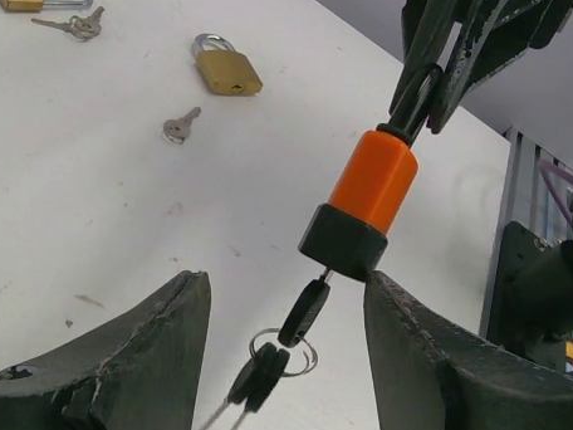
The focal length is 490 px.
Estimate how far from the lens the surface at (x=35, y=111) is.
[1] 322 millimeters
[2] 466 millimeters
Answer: [1] 322 millimeters
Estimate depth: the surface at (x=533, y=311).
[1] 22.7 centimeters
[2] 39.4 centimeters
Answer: [2] 39.4 centimeters
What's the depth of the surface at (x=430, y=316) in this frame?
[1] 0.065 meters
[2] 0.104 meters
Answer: [2] 0.104 meters
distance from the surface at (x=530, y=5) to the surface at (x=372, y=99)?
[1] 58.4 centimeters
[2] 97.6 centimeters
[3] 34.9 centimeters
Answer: [3] 34.9 centimeters
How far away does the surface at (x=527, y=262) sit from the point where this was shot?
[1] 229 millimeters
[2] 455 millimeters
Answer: [2] 455 millimeters
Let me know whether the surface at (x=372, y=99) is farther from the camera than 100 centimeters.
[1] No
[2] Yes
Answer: [1] No
